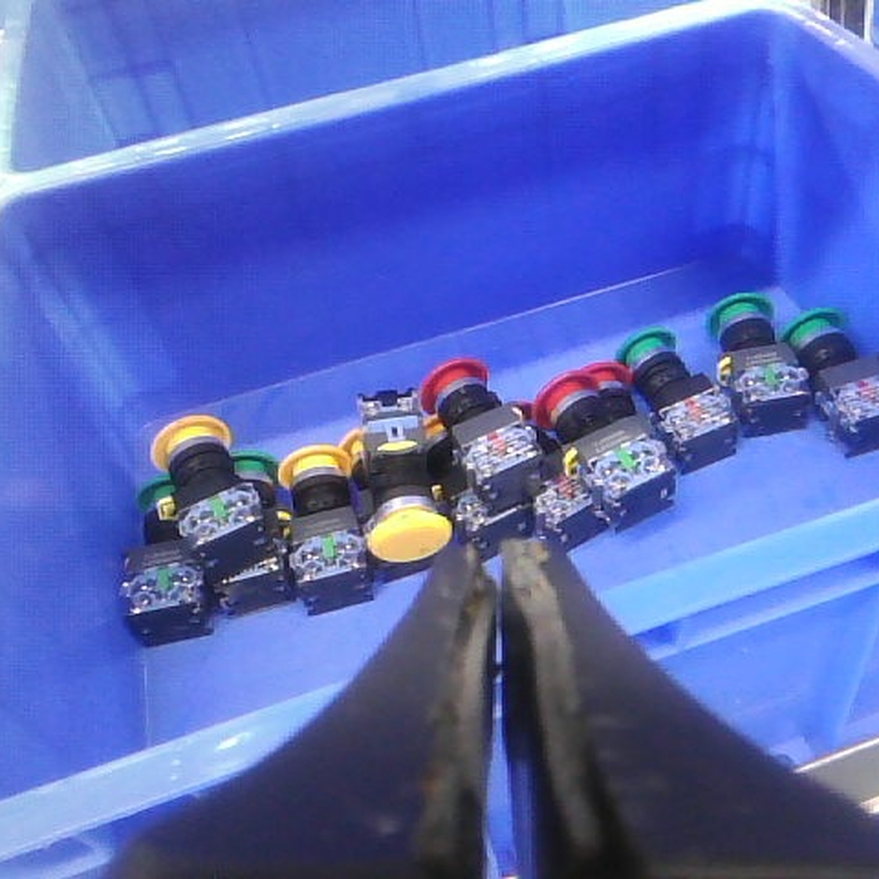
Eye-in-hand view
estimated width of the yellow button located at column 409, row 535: 0.037 meters.
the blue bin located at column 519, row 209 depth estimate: 0.510 meters.
